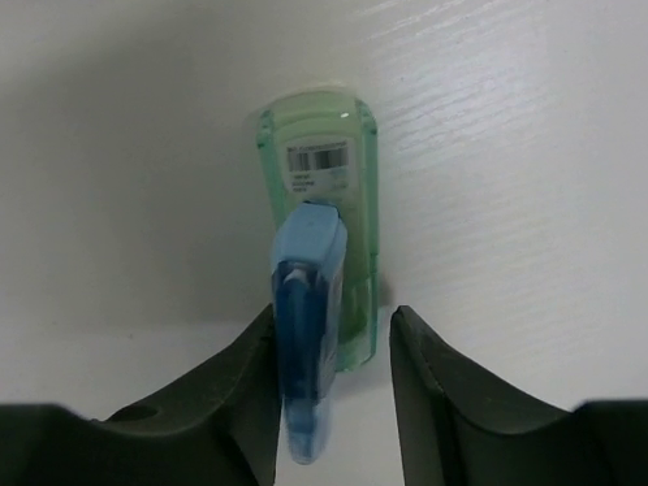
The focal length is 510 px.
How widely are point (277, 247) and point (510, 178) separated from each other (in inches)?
2.64

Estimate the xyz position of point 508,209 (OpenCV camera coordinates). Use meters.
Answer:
(0.051, -0.009, 0.138)

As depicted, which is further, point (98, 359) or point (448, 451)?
point (98, 359)

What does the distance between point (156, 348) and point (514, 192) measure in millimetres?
112

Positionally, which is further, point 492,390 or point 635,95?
point 635,95

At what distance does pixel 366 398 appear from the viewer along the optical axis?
17.6 cm

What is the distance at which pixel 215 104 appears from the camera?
11.5 cm

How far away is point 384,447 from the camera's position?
0.194m

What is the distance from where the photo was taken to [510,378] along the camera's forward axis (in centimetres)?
17.9

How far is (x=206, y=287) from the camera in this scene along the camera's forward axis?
0.143m

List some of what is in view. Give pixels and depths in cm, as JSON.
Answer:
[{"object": "green stick", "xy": [319, 160], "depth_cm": 11.2}, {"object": "blue stick", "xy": [307, 311], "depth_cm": 10.5}]

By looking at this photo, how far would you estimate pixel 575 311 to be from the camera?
0.536ft

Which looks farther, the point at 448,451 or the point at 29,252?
the point at 29,252

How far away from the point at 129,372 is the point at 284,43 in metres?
0.108

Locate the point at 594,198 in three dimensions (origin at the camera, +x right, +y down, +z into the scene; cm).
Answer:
(7.5, -1.3, 13.9)

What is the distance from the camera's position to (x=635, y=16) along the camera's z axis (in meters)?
0.112

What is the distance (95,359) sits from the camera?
0.154 metres

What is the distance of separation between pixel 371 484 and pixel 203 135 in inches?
6.22
